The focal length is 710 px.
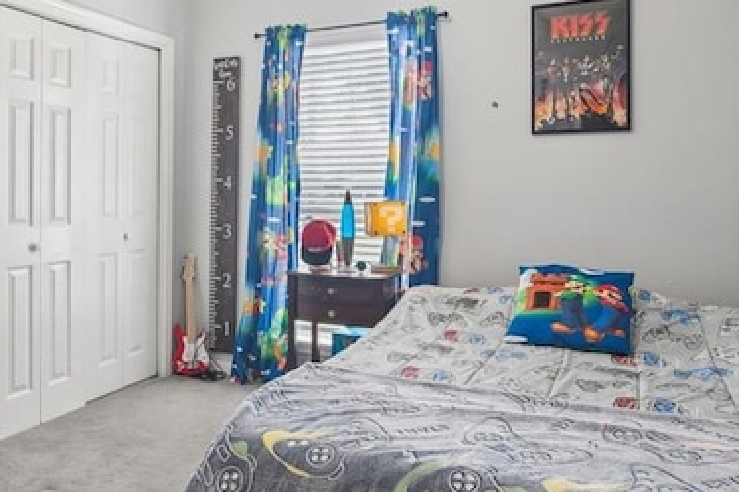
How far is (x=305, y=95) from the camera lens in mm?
4121

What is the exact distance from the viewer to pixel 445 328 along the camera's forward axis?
3031 mm

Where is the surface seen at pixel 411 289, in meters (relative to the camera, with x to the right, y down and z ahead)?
(0.19, 0.20, 3.44)

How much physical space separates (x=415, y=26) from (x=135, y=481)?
260cm

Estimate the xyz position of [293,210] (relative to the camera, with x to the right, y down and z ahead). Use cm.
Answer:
(-44, -21, 407)

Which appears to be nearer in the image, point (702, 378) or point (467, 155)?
point (702, 378)

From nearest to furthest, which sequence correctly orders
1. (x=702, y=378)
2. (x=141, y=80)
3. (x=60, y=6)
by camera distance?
(x=702, y=378) < (x=60, y=6) < (x=141, y=80)

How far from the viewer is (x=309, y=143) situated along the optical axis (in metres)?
4.13

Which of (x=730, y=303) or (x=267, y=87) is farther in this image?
(x=267, y=87)

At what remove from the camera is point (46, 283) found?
3399mm

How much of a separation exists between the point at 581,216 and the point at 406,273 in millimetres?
913

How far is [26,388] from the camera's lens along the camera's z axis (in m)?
3.29

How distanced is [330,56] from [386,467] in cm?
298

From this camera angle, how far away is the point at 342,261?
3887 mm

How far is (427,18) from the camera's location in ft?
12.3

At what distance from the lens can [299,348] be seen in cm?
417

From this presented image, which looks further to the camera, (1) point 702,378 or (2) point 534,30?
(2) point 534,30

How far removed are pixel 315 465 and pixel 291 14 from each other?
3.13 m

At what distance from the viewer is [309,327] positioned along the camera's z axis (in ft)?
13.8

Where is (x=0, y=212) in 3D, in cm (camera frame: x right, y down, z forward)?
(-169, -15, 311)

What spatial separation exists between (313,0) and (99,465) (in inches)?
107

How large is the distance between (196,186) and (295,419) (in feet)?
9.58

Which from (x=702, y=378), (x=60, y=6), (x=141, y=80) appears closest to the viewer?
(x=702, y=378)
